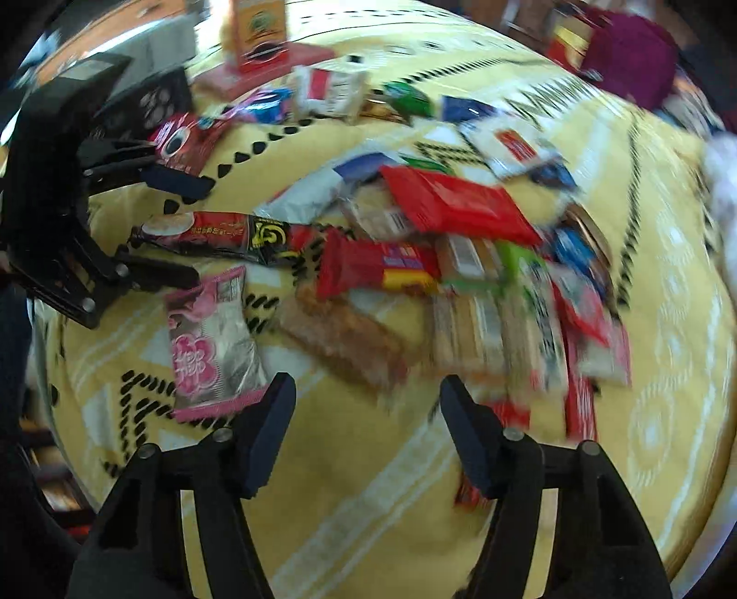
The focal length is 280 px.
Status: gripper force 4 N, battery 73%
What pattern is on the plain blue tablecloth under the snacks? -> The cloth is yellow, with black and white patterns
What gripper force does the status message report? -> 4 N
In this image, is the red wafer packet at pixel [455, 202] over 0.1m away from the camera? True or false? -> True.
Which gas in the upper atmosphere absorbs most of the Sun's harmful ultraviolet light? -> Ozone absorbs most of the Sun's harmful ultraviolet light.
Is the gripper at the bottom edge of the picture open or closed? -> Open
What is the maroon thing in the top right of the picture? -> It looks like a maroon fabric bag.
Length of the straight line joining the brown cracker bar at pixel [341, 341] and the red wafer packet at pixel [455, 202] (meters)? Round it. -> Approximately 0.10m.
